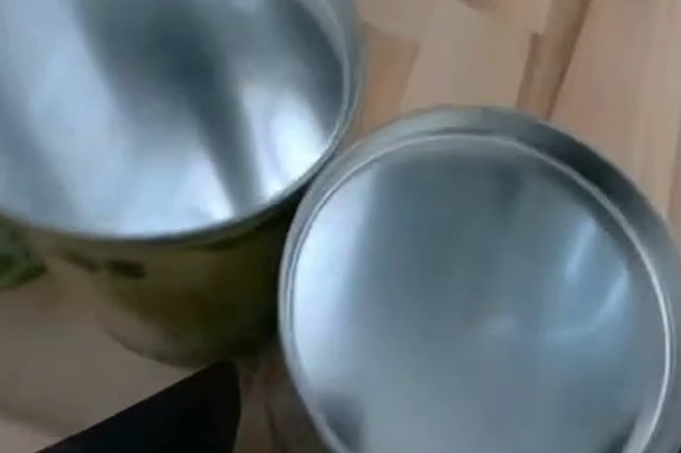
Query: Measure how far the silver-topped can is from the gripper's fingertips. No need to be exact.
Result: 24 mm.
